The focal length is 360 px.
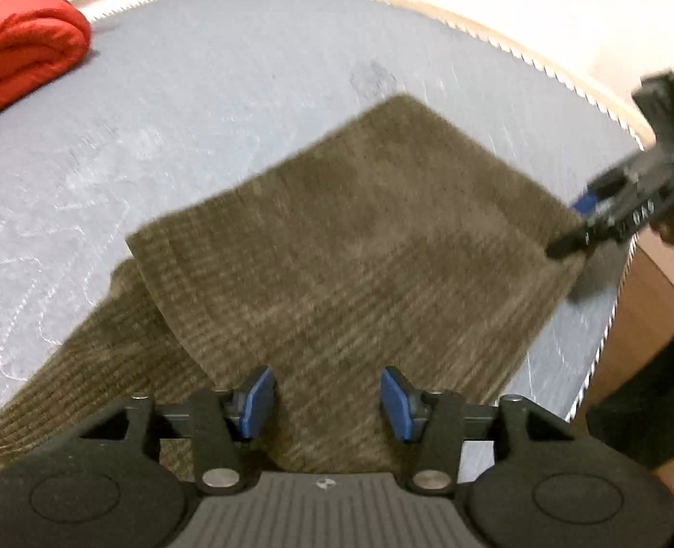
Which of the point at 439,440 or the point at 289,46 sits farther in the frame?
the point at 289,46

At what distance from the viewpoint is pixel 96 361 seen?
130 mm

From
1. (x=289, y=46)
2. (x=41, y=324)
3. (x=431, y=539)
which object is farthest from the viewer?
(x=289, y=46)

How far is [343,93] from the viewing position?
1.228 feet

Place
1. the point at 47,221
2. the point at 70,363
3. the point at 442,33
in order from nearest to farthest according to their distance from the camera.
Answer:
the point at 70,363 < the point at 47,221 < the point at 442,33

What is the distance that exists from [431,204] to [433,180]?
29mm

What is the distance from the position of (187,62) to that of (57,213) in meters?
0.329

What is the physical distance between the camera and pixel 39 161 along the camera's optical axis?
10.95 inches

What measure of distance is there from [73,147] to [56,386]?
29.7 cm

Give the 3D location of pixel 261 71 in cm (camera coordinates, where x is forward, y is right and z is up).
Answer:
(40.5, -9.5, 26.4)

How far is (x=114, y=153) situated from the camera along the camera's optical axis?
0.283 meters

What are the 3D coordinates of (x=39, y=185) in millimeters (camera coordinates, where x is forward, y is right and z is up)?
(254, -291, 91)

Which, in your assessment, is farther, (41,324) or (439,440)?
(41,324)

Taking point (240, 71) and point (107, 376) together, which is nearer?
point (107, 376)

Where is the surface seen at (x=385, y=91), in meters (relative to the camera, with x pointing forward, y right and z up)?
(0.389, 0.059, 0.219)

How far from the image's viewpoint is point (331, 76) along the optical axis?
15.96 inches

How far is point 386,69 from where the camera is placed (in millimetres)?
441

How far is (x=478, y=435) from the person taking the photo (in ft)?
0.299

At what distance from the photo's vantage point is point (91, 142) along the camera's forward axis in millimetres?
297

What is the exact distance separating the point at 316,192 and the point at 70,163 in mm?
261

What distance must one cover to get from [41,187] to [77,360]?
0.243m

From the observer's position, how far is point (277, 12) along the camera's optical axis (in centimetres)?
64.0

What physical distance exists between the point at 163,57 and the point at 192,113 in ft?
0.849
